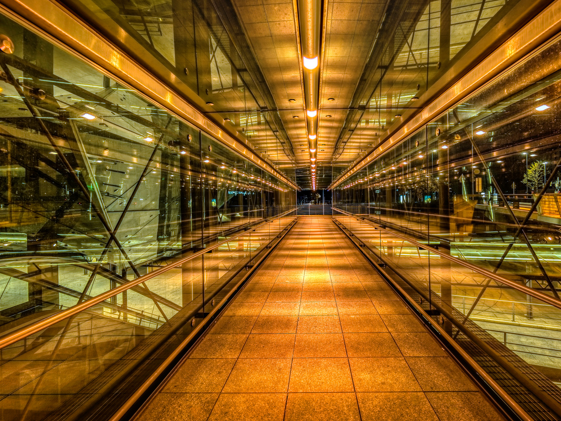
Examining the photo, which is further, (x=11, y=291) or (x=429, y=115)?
(x=11, y=291)

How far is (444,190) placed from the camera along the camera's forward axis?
17.4ft

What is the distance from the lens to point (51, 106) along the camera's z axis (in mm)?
5252

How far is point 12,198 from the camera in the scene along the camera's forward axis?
274 inches

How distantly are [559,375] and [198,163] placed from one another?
9.29 metres

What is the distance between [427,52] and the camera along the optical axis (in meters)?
2.91

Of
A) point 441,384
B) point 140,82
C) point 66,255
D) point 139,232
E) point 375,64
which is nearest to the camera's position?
point 441,384

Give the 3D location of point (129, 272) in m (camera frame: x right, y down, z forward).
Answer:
(-3.77, 1.57, 7.93)

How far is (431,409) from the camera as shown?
5.30 feet

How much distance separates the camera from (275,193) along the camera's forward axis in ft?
43.1

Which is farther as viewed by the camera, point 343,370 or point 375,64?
point 375,64

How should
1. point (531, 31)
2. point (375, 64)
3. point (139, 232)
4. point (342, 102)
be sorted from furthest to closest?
point (139, 232), point (342, 102), point (375, 64), point (531, 31)

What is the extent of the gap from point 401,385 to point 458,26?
297 cm

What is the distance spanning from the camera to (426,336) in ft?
7.99

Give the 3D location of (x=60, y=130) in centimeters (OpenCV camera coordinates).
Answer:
(-439, -165, 636)

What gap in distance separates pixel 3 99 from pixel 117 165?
3.52 m

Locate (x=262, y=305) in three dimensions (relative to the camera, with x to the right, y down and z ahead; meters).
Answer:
(-0.17, 1.11, 3.42)

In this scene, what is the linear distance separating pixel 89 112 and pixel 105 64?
5.50 m

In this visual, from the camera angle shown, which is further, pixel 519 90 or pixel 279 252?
pixel 279 252

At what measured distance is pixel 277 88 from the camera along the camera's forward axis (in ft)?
14.0

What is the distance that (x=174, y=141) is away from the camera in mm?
4242

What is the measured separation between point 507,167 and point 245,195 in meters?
13.6

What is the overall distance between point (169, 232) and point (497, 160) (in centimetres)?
1406
